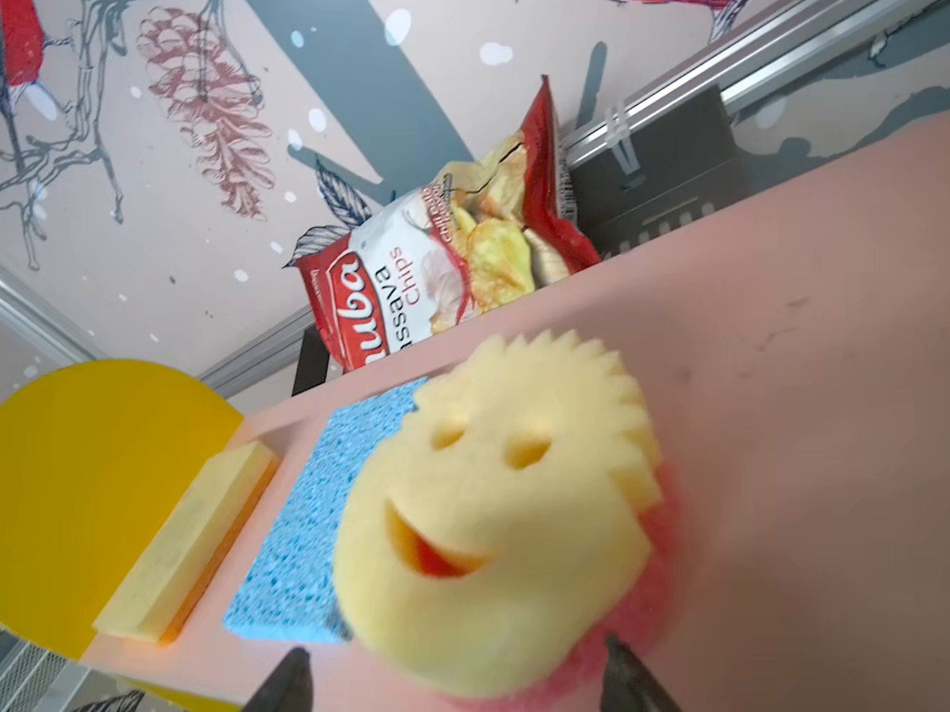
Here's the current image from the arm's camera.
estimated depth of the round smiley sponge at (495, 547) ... 11.4 cm
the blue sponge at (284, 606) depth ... 19.0 cm
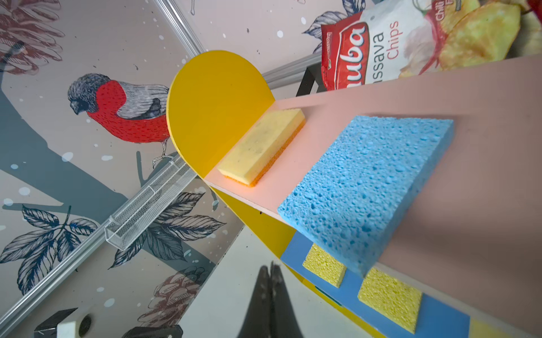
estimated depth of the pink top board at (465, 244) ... 9.7 cm
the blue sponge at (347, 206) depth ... 13.0 cm
